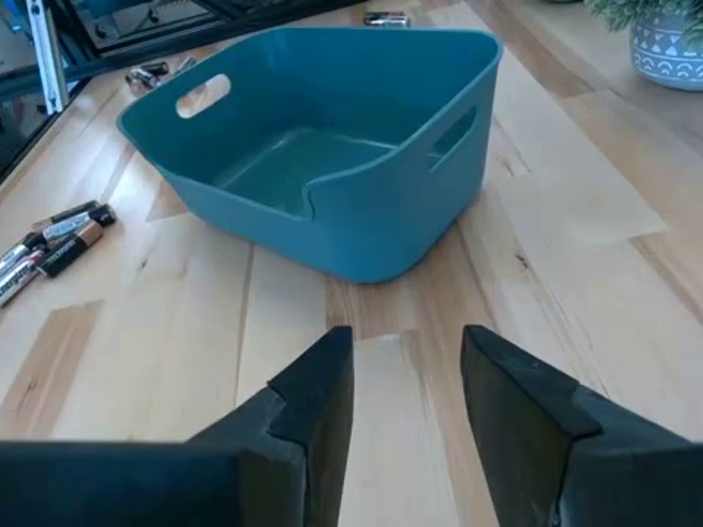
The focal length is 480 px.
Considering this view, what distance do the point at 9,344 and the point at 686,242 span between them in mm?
376

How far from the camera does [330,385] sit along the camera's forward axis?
2.98 inches

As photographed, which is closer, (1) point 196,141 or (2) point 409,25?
(1) point 196,141

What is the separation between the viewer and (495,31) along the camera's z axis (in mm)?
463

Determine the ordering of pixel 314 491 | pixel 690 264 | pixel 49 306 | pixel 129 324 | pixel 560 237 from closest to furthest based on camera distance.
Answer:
pixel 314 491 → pixel 690 264 → pixel 560 237 → pixel 129 324 → pixel 49 306

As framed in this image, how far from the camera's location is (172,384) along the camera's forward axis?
0.235 metres

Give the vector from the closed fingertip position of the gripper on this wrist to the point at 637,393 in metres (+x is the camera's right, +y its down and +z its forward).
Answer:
(0.096, 0.030, 0.069)

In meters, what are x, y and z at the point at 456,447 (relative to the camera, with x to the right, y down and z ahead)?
(0.040, 0.070, 0.179)

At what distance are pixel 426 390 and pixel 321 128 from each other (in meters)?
0.249

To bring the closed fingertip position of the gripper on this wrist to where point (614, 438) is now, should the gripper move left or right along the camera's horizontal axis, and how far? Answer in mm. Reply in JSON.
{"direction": "right", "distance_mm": 20}

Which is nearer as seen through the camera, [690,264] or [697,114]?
[690,264]

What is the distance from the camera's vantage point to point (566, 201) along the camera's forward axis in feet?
0.866

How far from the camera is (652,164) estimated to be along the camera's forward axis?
269mm

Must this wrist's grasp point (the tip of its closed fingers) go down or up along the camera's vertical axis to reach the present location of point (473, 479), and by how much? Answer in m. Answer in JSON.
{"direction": "down", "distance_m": 0.058}

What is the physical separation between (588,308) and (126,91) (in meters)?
0.587

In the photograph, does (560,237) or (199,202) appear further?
(199,202)

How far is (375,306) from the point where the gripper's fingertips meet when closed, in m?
0.131

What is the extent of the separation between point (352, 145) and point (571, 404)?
31.3 centimetres

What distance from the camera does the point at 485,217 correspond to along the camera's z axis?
26.9cm

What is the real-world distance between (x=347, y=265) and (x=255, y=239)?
0.234ft

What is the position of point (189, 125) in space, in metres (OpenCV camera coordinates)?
(-0.111, -0.095, 0.328)

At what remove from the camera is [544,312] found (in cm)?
21.3

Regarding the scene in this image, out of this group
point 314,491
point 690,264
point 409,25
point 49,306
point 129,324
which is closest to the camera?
point 314,491

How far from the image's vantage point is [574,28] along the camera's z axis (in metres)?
0.426

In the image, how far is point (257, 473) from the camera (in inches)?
1.66

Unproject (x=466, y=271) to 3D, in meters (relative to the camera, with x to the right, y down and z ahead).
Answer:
(0.059, 0.004, 0.243)

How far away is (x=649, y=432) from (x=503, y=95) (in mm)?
350
